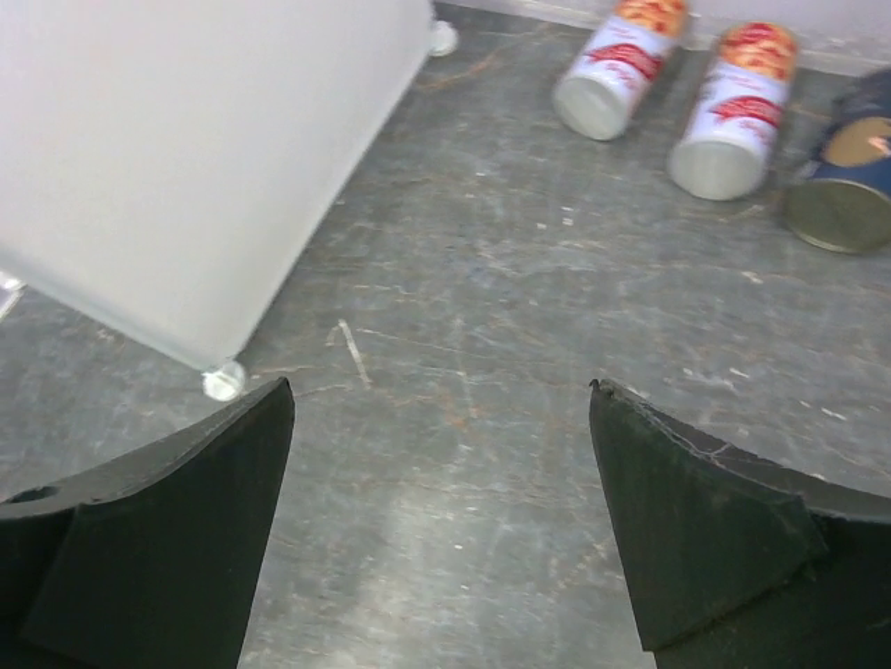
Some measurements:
Were the tall can at (599, 94) exchanged with an item placed at the very middle of the picture, in which direction, right or left, would the item be carried?
1. right 2. left
1. right
The tall can at (599, 94) would fall on which page of a book spread, left or right, if the image is printed mirrored?
1. right 2. left
2. left
If this image were spun half a turn, would the gripper appear right of the dark can at (840, 194)?
1. yes 2. no
1. yes
Would moving the gripper left in the camera's view bring it closer to the dark can at (840, 194)?
1. no 2. yes
1. no
